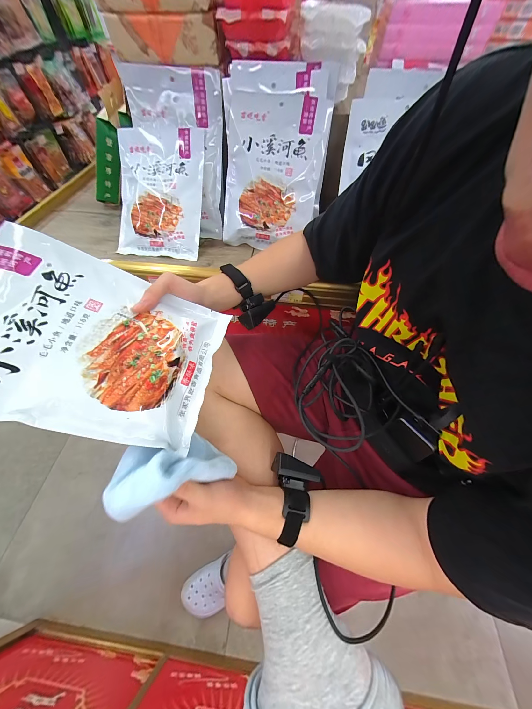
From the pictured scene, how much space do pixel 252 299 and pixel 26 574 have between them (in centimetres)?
115.7

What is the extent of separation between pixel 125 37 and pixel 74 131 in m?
1.953

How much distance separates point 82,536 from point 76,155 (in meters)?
2.577

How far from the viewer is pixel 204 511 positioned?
261 mm

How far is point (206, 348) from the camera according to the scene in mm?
332

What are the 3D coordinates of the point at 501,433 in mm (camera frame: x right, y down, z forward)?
(188, 64, 186)

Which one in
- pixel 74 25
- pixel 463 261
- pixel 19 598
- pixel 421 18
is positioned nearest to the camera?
pixel 463 261

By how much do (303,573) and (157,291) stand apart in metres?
0.419

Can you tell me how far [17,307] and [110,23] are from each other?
541mm

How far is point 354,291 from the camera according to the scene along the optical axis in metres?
0.474

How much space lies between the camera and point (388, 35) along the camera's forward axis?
23.21 inches

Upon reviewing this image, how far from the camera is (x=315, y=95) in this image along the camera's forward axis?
17.26 inches

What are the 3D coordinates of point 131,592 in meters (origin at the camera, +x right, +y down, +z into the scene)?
(-0.433, 0.768, 0.750)

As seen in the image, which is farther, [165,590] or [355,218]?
[165,590]

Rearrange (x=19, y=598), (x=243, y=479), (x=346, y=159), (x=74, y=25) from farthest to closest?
1. (x=74, y=25)
2. (x=19, y=598)
3. (x=346, y=159)
4. (x=243, y=479)

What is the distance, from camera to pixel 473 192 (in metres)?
0.188

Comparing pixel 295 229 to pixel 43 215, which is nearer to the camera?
pixel 295 229

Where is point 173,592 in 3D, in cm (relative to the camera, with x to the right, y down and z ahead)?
(-30.0, 77.2, 75.5)

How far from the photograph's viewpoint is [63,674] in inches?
21.61

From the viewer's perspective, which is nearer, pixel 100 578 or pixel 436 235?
pixel 436 235

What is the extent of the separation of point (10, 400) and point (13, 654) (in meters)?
0.875

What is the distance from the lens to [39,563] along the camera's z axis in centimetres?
76.2

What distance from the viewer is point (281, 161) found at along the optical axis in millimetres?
481
